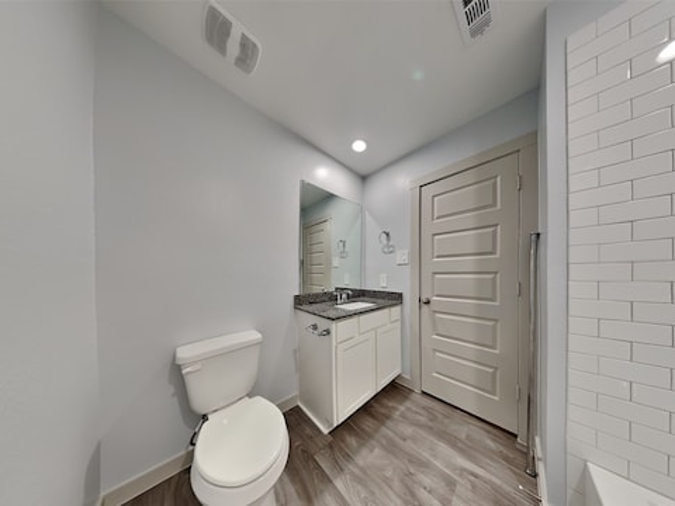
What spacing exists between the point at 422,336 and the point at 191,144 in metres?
2.06

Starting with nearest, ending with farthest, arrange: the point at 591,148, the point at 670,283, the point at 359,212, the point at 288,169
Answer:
1. the point at 670,283
2. the point at 591,148
3. the point at 288,169
4. the point at 359,212

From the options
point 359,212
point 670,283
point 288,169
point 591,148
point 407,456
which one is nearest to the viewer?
point 670,283

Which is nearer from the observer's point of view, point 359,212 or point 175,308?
point 175,308

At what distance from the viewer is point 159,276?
1.26 metres

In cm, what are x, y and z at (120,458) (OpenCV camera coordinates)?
(-99, 96, 117)

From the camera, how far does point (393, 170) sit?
2.08 m

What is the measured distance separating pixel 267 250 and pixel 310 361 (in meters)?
0.85

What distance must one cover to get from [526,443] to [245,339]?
179cm

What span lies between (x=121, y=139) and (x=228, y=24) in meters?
0.72

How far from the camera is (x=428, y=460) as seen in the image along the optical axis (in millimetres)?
1242

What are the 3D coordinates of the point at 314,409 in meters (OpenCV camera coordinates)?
(-0.13, 1.10, 1.61)

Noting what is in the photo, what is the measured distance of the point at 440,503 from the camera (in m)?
1.03

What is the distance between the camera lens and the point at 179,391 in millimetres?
1313

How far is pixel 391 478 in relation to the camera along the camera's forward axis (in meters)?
1.16

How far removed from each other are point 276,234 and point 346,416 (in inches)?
52.7

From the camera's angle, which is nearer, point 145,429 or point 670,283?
point 670,283

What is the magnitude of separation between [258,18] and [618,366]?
2.02m

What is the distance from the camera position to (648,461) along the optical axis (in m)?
0.66

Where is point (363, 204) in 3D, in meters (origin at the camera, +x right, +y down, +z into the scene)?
(0.31, -0.51, 2.33)

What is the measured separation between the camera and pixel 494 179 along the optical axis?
1.44 metres

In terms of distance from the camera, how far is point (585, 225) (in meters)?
0.78

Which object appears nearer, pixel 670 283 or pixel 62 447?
pixel 670 283
